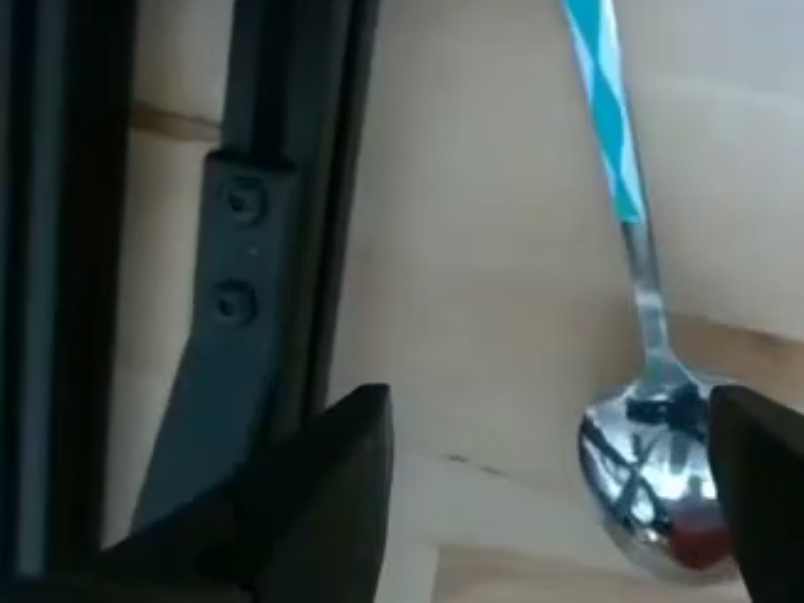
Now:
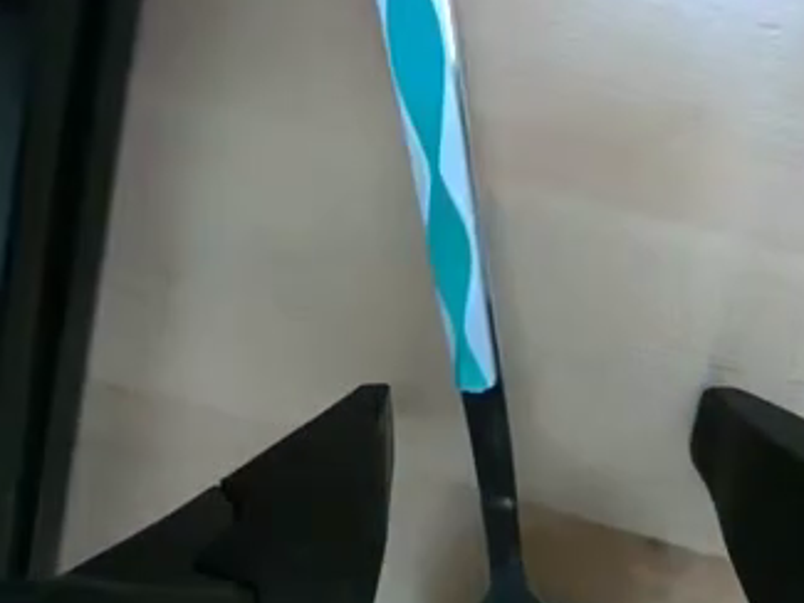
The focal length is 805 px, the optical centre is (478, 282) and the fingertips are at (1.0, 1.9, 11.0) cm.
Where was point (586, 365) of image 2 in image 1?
[711, 202]
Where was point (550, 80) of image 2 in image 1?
out of view
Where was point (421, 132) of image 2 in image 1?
[586, 38]
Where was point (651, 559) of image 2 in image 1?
[762, 349]
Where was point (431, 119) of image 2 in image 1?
[592, 29]
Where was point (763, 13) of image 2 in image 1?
out of view
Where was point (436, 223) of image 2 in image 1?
[597, 101]
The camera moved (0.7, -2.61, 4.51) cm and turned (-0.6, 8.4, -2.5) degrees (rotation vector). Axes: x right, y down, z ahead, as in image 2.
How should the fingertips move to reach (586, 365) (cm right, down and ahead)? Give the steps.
Same point in image 1: (711, 202)
Lens distortion: small
With the camera's turn undone = (711, 202) rotated by (0.6, -8.4, 2.5) degrees = (591, 203)
Parallax in y = 203 - 365 = -162 px
Pixels from centre = 203 - 282 = -79 px
Depth = (focal length * move down - pixels from centre * move ahead) / parallax = (805 * (-2.61) - (-79) * 4.51) / (-162) = (-2101.05 - (-356.29)) / (-162) = -1744.76 / (-162) = 10.8 cm
Right of the camera = (x - centre x) * depth / focal length = (586 - 478) * 10.8 / 805 = 1.4 cm
Down from the camera = (y - centre y) * depth / focal length = (365 - 282) * 10.8 / 805 = 1.1 cm
Offset = (right, down, depth) - fingertips = (1.4, 1.1, 10.8) - (1.0, 1.9, 11.0) = (0.4, -0.8, -0.2) cm
Between the fingers? yes
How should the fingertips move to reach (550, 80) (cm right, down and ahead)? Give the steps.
Same point in image 1: out of view, so can't triangulate
Depth ~ 10.3 cm
Right of the camera = (x - centre x) * depth / focal length = (550 - 478) * 10.3 / 805 = 0.9 cm
Down from the camera = (y - centre y) * depth / focal length = (80 - 282) * 10.3 / 805 = -2.6 cm
Offset = (right, down, depth) - fingertips = (0.9, -2.6, 10.3) - (1.0, 1.9, 11.0) = (-0.1, -4.5, -0.7) cm
Between the fingers? no
